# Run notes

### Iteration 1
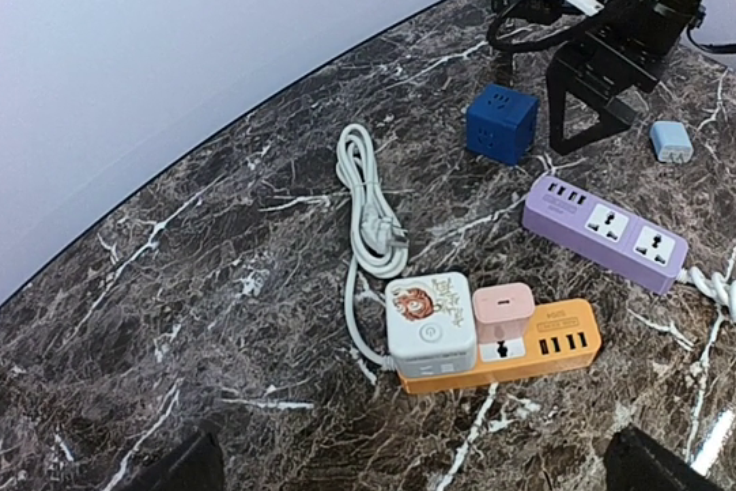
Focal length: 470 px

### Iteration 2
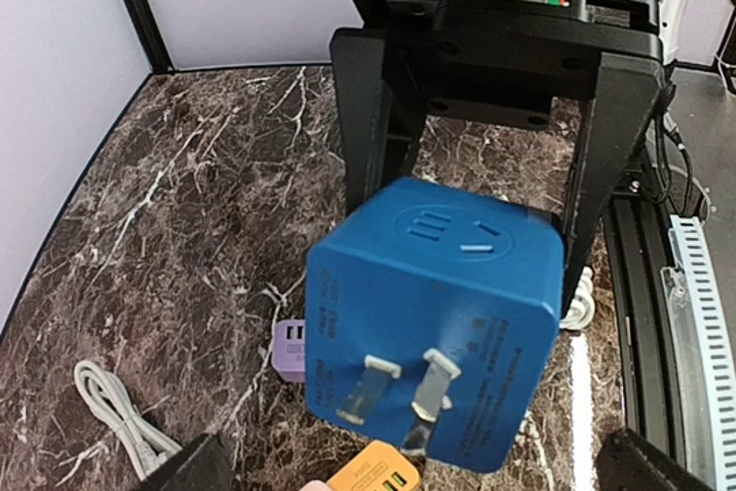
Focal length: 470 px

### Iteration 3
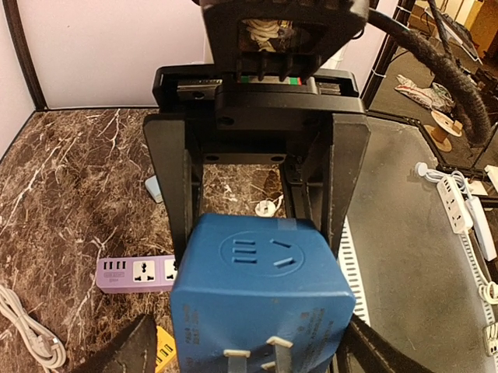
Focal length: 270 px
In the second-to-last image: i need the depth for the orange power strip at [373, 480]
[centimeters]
31
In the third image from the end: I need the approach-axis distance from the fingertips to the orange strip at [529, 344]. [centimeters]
21
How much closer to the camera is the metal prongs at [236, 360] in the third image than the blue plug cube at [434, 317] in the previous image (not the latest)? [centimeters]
2
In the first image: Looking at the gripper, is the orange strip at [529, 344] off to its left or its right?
right
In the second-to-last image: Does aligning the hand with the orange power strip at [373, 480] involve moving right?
nope
